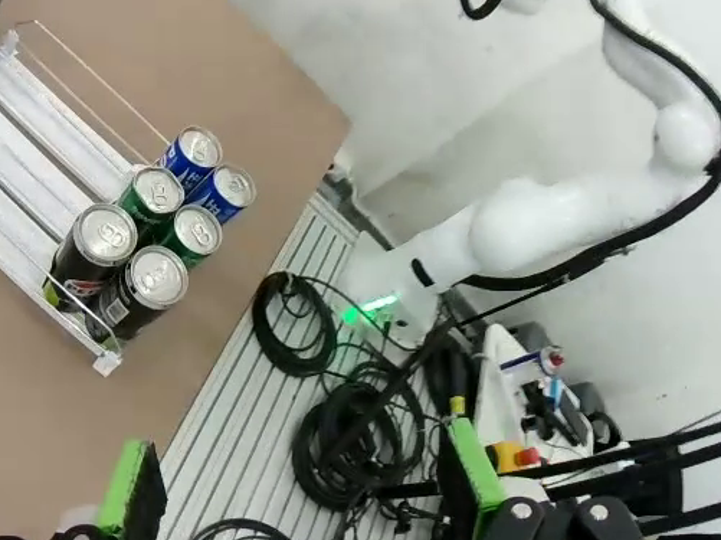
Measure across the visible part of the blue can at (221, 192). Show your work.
Real span ≈ 4.8 cm
Opposite edges: (206, 177), (239, 210)
Apparent span = √((239 - 206)² + (210 - 177)²) = 47 px
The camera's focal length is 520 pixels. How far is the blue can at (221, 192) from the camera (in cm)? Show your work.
Distance from the camera = focal length × real span / apparent span = 520 × 4.8 / 47 = 53.1 cm
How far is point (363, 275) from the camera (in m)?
1.00
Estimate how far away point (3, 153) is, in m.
0.51
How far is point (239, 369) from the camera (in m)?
0.79
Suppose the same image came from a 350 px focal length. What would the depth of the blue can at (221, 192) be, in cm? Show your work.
Distance from the camera = focal length × real span / apparent span = 350 × 4.8 / 47 = 35.7 cm
